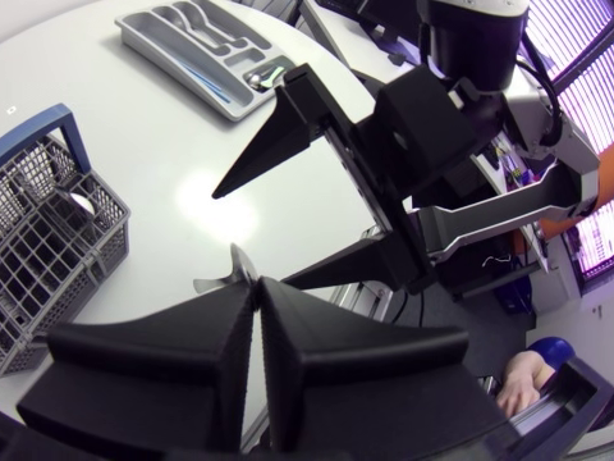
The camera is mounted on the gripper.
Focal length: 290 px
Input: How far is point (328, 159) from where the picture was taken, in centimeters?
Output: 57.5 cm
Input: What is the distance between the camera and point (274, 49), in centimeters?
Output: 58.8 cm
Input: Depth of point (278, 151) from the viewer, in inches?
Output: 7.0 in
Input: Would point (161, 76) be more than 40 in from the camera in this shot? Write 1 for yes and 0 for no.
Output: 0
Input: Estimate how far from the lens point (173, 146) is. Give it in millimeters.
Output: 405 mm
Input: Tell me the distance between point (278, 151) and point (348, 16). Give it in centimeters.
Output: 134.9 cm
